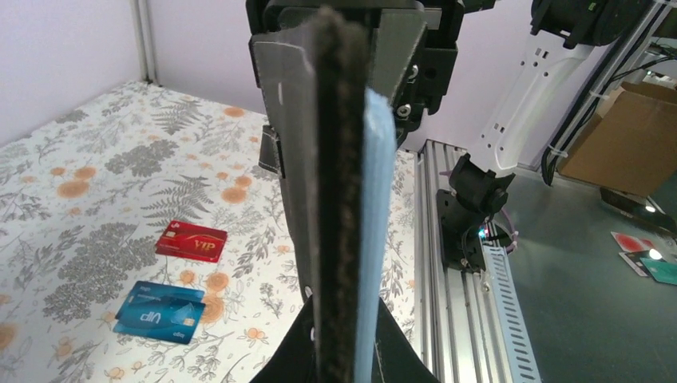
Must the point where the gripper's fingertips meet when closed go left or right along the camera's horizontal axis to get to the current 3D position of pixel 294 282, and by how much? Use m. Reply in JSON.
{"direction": "left", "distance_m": 0.064}

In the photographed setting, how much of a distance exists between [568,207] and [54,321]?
2.988 feet

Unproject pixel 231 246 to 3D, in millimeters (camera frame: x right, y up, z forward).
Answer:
(-157, -82, 503)

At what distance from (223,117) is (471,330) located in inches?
25.21

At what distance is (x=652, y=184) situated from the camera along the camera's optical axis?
33.18 inches

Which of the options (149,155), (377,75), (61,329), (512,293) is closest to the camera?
(377,75)

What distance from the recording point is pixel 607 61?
0.708m

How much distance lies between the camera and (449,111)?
82.9 cm

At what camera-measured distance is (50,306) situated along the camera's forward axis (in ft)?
1.274

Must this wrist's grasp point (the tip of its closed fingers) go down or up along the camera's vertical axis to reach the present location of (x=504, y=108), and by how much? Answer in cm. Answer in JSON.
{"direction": "up", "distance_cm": 14.7}

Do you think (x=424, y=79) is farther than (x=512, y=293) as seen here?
No

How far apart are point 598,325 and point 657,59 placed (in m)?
0.540

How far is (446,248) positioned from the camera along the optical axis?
0.575m

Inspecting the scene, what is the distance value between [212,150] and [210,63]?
0.973 ft

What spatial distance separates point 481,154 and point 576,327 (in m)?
0.294

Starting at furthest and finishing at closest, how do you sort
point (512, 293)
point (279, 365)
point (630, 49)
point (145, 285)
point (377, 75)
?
point (630, 49) → point (512, 293) → point (145, 285) → point (377, 75) → point (279, 365)

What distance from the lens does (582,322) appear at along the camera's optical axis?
0.519 m

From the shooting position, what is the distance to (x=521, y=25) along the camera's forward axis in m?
0.697

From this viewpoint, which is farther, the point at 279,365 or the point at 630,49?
the point at 630,49

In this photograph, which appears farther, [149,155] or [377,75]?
[149,155]

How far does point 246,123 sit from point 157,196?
285 millimetres

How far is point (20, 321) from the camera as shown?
1.213 ft

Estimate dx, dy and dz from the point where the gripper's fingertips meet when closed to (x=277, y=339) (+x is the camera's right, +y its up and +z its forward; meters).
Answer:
(-0.077, -0.144, 0.316)

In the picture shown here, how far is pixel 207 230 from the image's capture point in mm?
517

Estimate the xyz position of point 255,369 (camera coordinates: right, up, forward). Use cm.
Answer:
(-9.4, -19.8, 38.2)

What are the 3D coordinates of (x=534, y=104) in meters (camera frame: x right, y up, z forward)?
(0.251, 0.112, 0.443)

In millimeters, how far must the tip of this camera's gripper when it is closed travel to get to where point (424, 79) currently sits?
135
